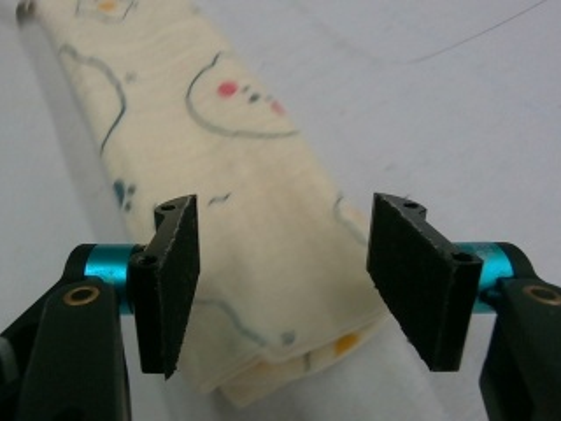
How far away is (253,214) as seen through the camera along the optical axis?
0.111 meters

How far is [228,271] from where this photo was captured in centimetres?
10.1

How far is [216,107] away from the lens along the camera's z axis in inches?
5.98

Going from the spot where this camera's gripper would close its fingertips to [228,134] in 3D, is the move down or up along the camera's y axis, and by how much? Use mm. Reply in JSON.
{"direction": "up", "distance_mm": 35}

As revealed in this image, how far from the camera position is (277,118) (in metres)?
0.149

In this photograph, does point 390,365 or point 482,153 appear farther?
point 482,153

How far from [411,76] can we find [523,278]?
13.4 centimetres

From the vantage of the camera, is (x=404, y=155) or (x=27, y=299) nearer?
(x=27, y=299)

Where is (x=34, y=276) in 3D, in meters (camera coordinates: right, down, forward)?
(-0.090, 0.024, 0.132)

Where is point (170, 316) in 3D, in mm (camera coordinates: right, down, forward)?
(-20, 19, 68)

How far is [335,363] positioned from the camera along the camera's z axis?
11.7 centimetres

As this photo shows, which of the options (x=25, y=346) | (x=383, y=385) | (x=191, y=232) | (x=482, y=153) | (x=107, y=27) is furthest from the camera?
(x=107, y=27)

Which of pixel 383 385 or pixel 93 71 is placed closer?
pixel 383 385

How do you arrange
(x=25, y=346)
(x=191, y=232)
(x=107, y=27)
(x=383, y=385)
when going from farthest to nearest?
(x=107, y=27), (x=383, y=385), (x=191, y=232), (x=25, y=346)

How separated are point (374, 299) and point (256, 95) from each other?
0.300 feet

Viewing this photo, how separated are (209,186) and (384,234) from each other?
0.057m

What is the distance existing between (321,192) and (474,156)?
0.077 metres

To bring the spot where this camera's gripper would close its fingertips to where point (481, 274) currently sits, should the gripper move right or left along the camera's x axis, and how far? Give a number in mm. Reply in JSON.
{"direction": "right", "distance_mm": 39}

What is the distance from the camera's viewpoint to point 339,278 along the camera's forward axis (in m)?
0.111

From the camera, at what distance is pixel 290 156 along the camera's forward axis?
0.132 m

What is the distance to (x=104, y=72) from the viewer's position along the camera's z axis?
0.168m

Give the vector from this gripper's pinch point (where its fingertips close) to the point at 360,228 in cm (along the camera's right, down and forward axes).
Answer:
(2.7, -0.1, 1.0)

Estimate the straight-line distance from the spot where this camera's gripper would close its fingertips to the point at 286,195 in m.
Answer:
0.012

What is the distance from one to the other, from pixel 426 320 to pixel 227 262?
51mm

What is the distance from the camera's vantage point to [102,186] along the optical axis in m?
0.152

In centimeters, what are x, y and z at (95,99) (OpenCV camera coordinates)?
(-8.2, -4.9, 16.1)

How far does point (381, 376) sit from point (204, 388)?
0.052 metres
